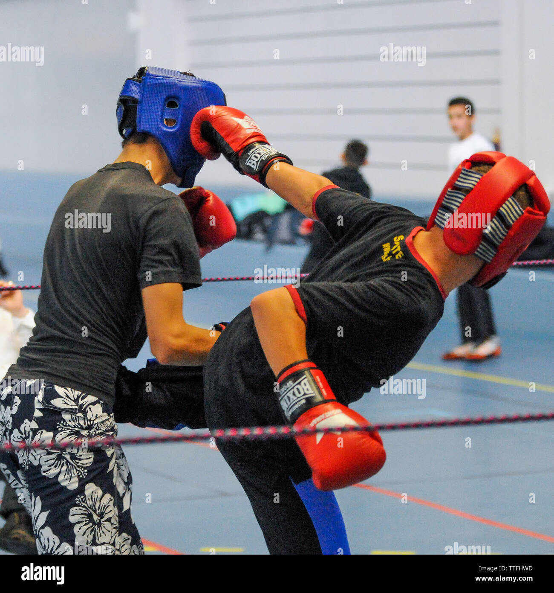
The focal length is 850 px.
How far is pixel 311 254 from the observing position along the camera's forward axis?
691cm

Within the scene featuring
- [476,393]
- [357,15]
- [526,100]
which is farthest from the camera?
[357,15]

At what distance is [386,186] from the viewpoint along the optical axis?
12.1 meters

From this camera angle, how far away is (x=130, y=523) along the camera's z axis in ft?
7.39

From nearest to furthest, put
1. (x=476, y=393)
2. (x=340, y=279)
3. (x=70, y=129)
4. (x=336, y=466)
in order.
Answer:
1. (x=336, y=466)
2. (x=340, y=279)
3. (x=476, y=393)
4. (x=70, y=129)

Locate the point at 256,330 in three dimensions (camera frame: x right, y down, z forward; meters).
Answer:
(-0.05, 0.09, 2.20)

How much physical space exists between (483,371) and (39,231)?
9247 mm

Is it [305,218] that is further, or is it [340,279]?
[305,218]

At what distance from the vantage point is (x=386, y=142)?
1203 cm

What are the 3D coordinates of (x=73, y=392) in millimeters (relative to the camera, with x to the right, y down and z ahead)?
(-515, 243, 2168)

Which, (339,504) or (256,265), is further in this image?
(256,265)

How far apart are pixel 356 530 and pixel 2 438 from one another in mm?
2101

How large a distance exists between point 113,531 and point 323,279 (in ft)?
2.78

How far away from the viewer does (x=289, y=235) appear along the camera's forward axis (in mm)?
10672

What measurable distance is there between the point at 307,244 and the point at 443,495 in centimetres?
627

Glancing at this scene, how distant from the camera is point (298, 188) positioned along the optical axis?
94.2 inches

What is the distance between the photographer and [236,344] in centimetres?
224

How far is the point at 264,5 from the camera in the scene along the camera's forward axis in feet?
43.5

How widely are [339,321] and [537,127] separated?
8.59m

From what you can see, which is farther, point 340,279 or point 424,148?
point 424,148

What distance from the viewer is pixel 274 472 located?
7.54ft

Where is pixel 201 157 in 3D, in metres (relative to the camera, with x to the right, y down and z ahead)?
(-0.22, -0.40, 2.47)

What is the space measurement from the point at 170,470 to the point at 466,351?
139 inches
